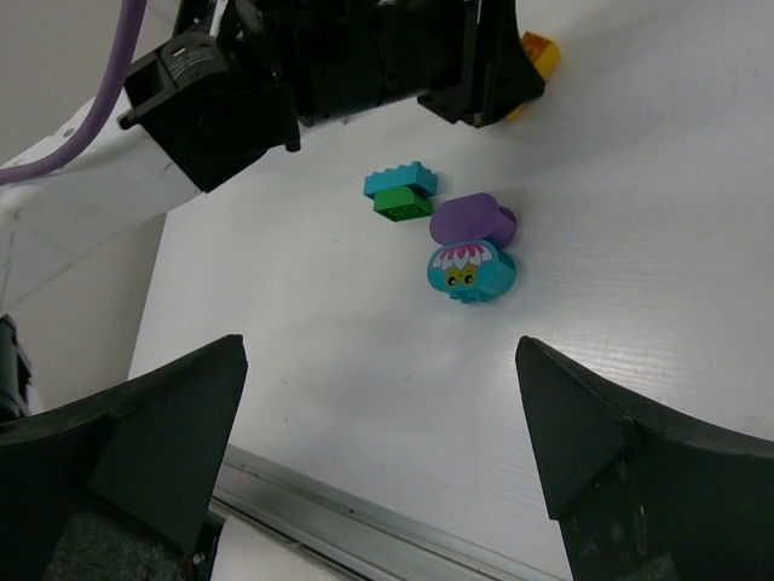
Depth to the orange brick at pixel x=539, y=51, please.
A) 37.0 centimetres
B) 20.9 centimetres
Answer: A) 37.0 centimetres
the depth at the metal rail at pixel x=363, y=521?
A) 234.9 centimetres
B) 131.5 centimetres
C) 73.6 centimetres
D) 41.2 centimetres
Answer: D) 41.2 centimetres
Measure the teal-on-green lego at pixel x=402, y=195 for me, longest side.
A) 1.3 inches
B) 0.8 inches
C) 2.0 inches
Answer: C) 2.0 inches
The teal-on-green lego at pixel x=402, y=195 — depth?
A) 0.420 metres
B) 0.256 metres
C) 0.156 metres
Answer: A) 0.420 metres
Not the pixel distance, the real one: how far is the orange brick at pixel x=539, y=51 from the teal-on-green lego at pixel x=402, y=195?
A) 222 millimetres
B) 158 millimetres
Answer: B) 158 millimetres
